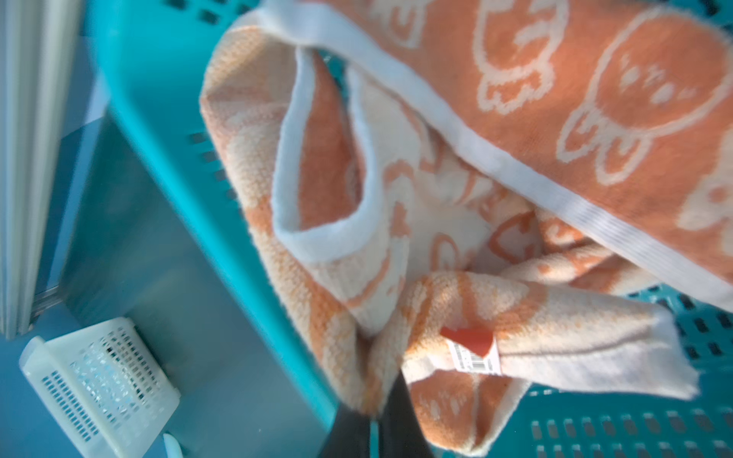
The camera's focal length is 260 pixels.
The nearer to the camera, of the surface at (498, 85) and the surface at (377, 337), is the surface at (377, 337).
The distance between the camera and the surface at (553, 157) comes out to 113 mm.
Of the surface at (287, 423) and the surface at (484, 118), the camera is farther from the surface at (287, 423).
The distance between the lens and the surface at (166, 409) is 473 mm.
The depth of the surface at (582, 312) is 101 mm.
